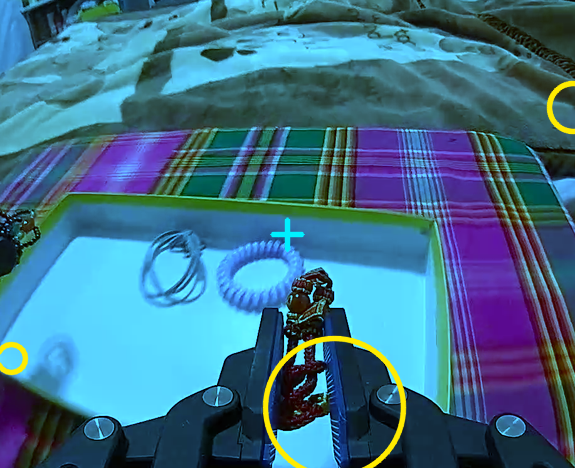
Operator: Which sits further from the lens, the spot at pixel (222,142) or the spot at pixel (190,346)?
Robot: The spot at pixel (222,142).
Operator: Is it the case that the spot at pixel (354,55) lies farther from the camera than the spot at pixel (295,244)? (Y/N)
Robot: Y.
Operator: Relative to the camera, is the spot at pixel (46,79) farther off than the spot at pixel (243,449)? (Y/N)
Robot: Y.
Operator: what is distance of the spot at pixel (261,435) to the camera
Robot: 0.071m.
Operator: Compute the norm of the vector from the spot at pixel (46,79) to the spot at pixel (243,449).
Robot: 1.047m.
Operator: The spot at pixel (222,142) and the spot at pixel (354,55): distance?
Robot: 0.446m.
